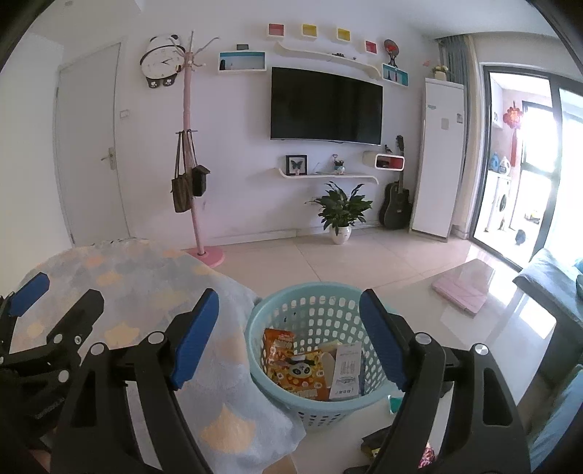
- Say the depth of the basket at pixel 292,397.
Options: 0.31 meters | 0.45 meters | 0.15 meters | 0.22 meters
- 0.22 meters
- Say which is more distant from the camera: the surface at 223,113 or the surface at 334,327.
Options: the surface at 334,327 | the surface at 223,113
- the surface at 223,113
- What is the depth value of the surface at 237,272?
Options: 3.14 meters | 2.23 meters | 1.59 meters | 4.42 meters
- 1.59 meters
